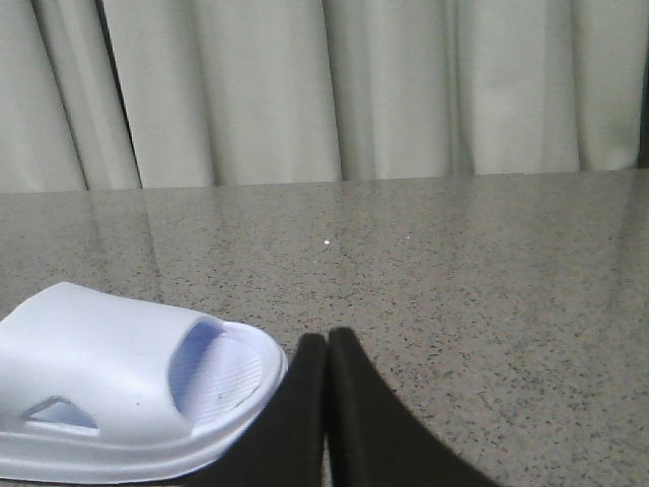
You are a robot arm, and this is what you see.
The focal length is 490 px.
Input: Can you tell how far the point at (204, 283) is from the camera?
Output: 38.3 cm
Input: Depth to the point at (301, 399), please.
Output: 8.3 cm
Input: What is the true 3D distance from the point at (253, 55) to the point at (313, 186)?
Output: 17.6 cm
Input: How much distance separates the camera from the point at (253, 55)?
Output: 61.3 cm
Input: how far apart the point at (126, 18) and the point at (145, 95)
Output: 8.7 cm
